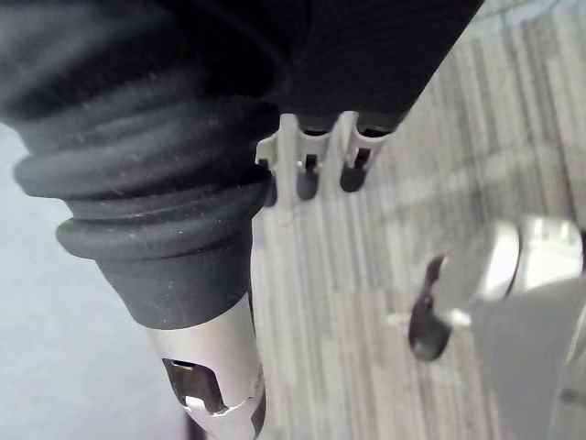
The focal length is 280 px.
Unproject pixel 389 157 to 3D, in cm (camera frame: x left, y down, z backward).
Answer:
(-20.4, -14.4, -54.5)

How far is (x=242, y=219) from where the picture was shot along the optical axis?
0.222ft

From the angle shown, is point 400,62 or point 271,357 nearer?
point 400,62

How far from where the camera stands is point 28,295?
0.429 metres

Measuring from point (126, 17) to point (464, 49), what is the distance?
64.5 centimetres

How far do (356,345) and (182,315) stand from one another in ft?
1.890

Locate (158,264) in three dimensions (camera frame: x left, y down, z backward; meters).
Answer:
(0.029, 0.008, -0.064)

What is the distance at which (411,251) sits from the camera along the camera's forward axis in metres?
0.533

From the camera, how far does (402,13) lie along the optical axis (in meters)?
0.055

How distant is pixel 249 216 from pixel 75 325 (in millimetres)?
574

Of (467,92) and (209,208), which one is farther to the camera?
(467,92)

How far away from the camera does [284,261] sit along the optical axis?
2.097 ft

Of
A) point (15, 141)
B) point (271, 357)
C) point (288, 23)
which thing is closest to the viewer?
point (288, 23)

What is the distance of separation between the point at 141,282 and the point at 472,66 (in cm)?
63.9

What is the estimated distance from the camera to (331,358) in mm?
599

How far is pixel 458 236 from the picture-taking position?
19.77 inches

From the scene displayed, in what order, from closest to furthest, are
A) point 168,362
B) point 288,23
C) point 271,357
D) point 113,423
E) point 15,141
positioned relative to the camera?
point 288,23 < point 168,362 < point 15,141 < point 113,423 < point 271,357

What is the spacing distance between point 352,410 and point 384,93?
2.179 ft

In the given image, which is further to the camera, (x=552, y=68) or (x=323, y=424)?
(x=323, y=424)

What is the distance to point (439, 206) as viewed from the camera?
0.514 m

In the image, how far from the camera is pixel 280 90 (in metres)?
0.065

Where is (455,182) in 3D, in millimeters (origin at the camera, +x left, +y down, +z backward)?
(-308, -87, -504)

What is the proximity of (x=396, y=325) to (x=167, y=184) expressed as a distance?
1.907ft
